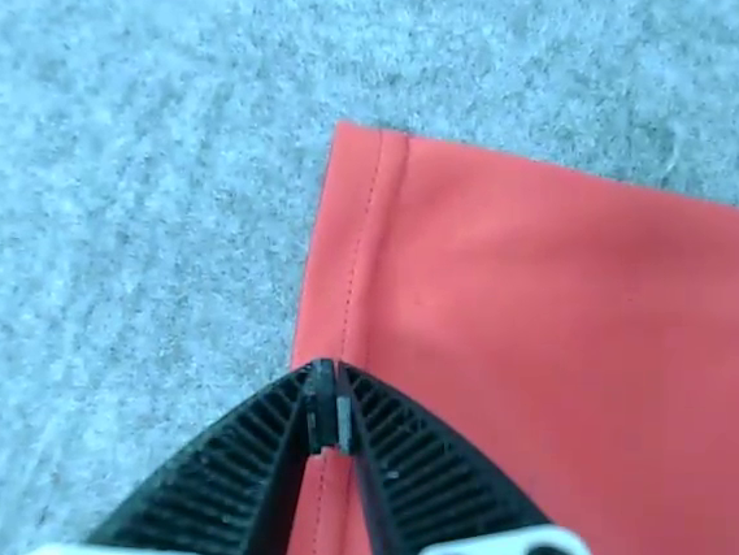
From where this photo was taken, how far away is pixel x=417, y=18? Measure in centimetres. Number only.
15.5
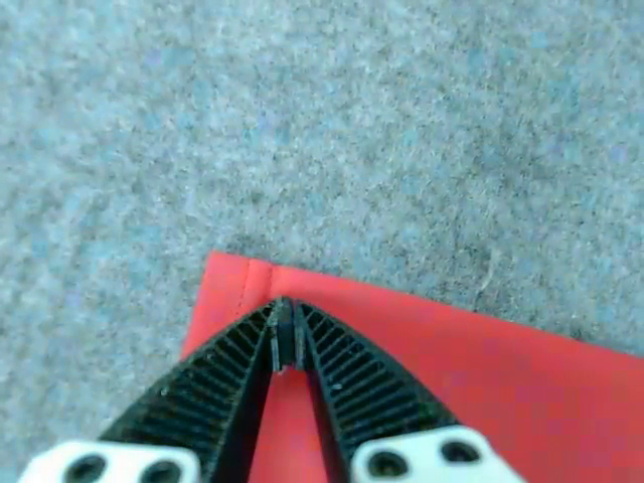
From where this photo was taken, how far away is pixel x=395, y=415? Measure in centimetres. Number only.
8.5
